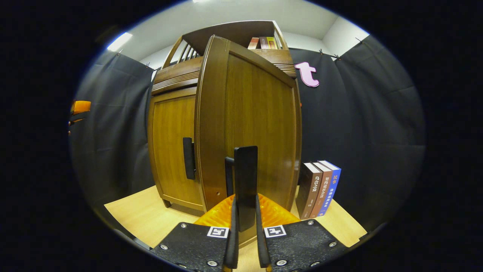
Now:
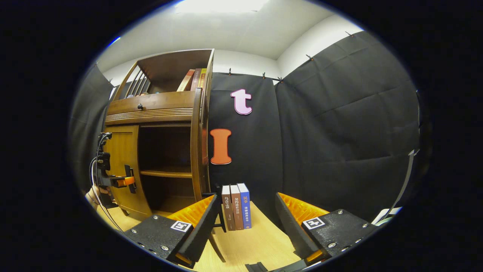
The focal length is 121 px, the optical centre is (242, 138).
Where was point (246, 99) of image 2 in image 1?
[312, 72]
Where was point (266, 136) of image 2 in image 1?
[336, 113]
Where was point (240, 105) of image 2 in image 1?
[307, 78]
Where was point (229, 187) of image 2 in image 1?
[313, 165]
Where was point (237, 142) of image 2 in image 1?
[309, 116]
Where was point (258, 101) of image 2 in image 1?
[322, 75]
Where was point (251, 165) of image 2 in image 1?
[322, 143]
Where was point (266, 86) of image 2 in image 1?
[327, 62]
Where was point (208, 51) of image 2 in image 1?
[268, 22]
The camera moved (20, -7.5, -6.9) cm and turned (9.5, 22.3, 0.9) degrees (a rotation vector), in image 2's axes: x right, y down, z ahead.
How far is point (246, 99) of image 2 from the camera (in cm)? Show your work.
In image 1: (312, 72)
Lens distortion: too large to triangulate
Depth ≈ 112.1 cm
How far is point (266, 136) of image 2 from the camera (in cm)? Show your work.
In image 1: (336, 113)
Lens distortion: too large to triangulate
Depth ≈ 108.5 cm
